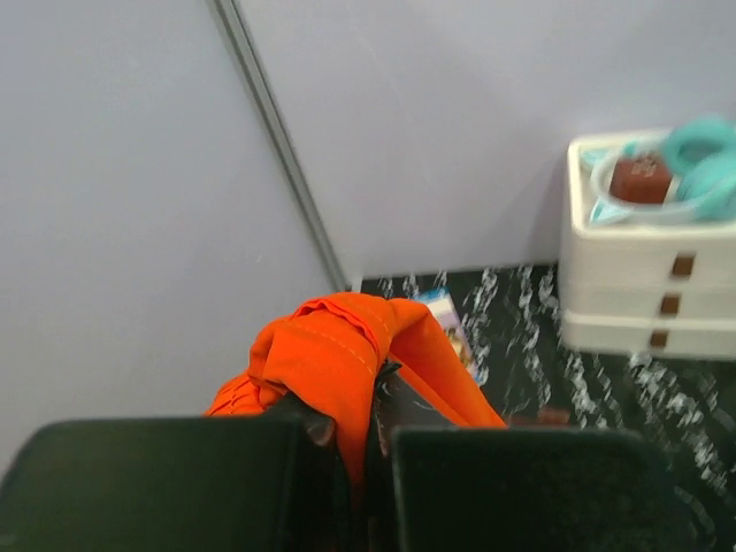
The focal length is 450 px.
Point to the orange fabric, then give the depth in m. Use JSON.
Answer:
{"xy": [329, 351], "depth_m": 0.092}

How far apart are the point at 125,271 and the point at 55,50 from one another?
19.6 cm

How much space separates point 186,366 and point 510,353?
0.530 metres

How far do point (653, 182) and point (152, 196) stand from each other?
59.7cm

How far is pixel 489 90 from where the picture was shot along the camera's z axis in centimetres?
66.3

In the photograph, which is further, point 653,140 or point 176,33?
point 653,140

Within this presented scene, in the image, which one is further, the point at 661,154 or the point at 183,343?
the point at 661,154

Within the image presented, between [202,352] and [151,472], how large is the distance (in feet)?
1.745

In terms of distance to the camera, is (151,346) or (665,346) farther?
(665,346)

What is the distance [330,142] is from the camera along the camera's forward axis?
2.488ft

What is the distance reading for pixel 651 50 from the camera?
60.0cm

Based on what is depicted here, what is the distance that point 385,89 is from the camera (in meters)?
0.681

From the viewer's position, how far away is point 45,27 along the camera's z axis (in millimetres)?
365

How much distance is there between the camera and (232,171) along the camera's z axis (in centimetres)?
62.5

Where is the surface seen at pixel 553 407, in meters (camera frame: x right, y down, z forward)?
(0.287, 0.199, 0.696)

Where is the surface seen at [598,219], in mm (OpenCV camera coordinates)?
(301, -81, 586)

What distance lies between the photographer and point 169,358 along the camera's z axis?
47.9cm

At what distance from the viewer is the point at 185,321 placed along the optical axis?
1.666ft
